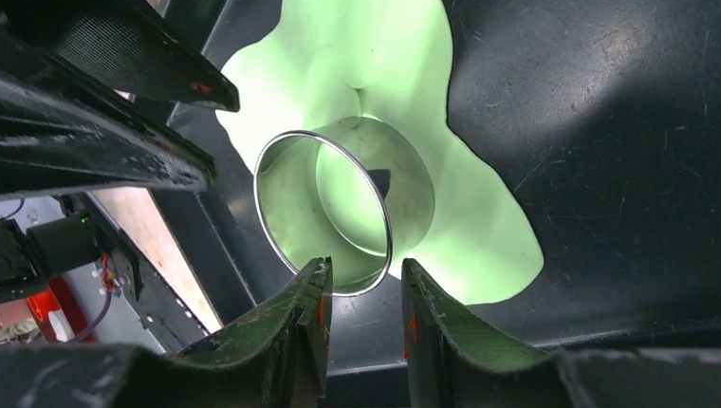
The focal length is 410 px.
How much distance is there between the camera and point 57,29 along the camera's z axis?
0.14 meters

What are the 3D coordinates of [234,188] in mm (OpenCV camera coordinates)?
(-83, -10, 275)

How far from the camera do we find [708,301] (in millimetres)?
114

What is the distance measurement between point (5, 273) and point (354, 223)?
0.42 m

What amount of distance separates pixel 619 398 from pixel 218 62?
252mm

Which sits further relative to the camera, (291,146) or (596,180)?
(291,146)

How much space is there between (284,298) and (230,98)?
95 mm

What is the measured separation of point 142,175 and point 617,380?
0.483 ft

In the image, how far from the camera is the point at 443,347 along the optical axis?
0.07m

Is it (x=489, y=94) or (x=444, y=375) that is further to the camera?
(x=489, y=94)

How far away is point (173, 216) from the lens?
308 millimetres

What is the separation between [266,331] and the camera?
82mm

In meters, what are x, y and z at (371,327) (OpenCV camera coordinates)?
(0.006, 0.068, 0.225)

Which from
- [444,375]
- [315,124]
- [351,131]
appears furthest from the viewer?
[315,124]

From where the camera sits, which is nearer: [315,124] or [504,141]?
[504,141]

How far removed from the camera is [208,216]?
0.31 m

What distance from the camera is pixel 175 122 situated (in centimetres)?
30.0

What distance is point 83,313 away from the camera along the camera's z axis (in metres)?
0.78

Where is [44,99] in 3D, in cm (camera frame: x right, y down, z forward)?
(-8.4, -2.8, 11.1)

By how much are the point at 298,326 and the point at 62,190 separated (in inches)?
4.22

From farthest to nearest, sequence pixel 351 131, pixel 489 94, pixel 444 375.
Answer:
pixel 351 131 → pixel 489 94 → pixel 444 375

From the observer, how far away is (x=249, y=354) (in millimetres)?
67

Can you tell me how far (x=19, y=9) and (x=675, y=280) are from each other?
227mm
